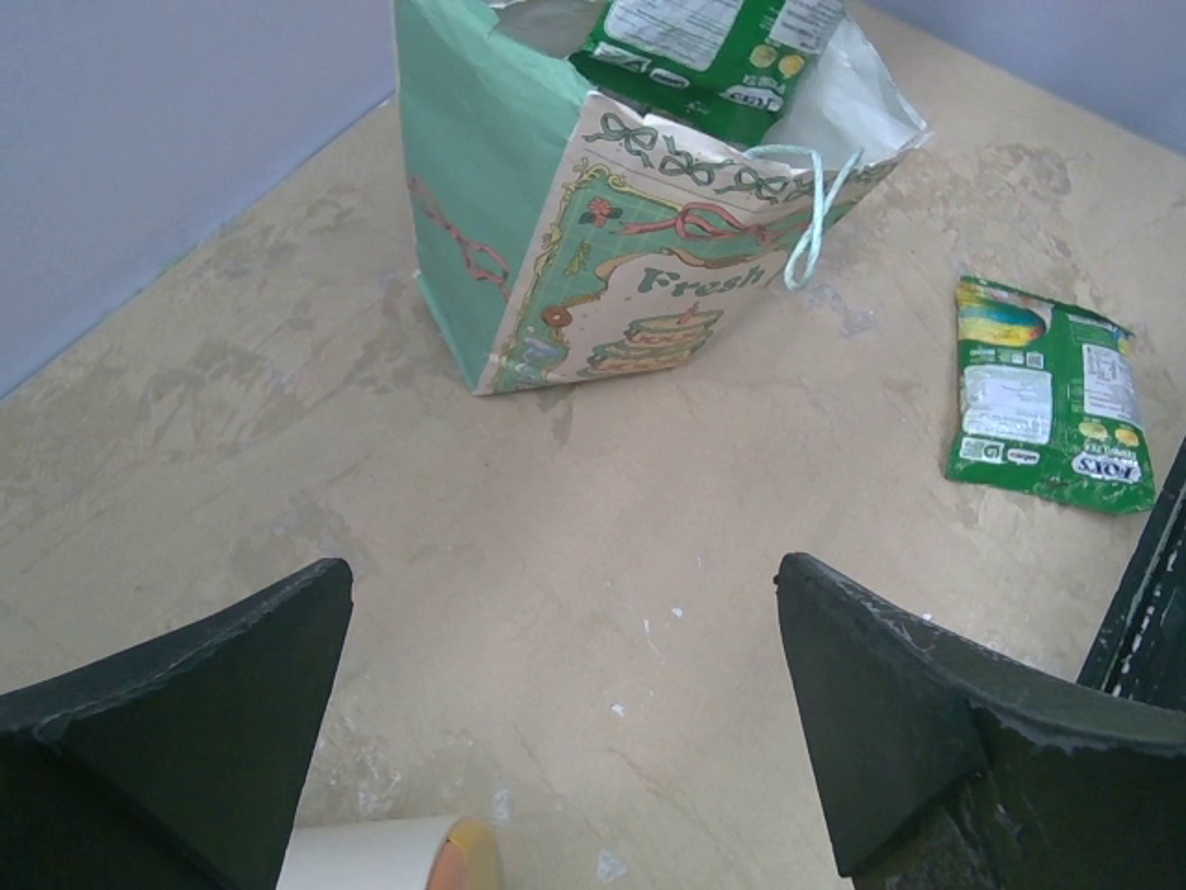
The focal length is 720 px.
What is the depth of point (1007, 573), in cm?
48.6
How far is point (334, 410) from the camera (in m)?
0.517
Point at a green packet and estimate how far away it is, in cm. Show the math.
Location: (1051, 431)
Edge pixels: (961, 390), (1136, 399)
Size in pixels = √((1136 − 961)² + (399 − 390)²) = 175 px
True size ≈ 12.2 cm
Depth = focal length × true size / size in pixels = 720 × 12.2 / 175 = 50.2 cm
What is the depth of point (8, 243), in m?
0.475
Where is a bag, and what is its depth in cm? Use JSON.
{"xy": [595, 240], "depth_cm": 37.2}
